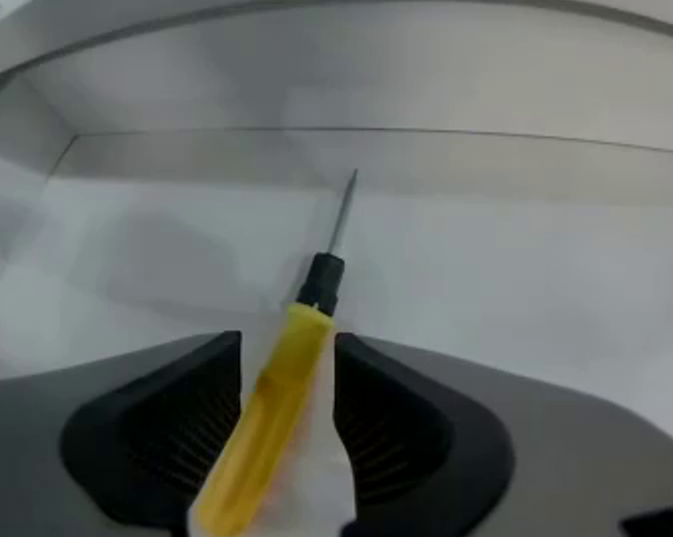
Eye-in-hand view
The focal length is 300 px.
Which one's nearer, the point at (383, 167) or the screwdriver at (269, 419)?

screwdriver at (269, 419)

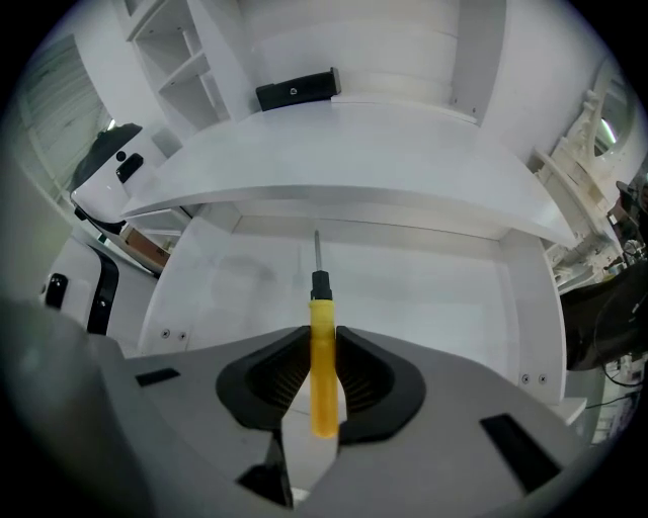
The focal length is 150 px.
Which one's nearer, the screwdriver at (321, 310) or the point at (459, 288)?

screwdriver at (321, 310)

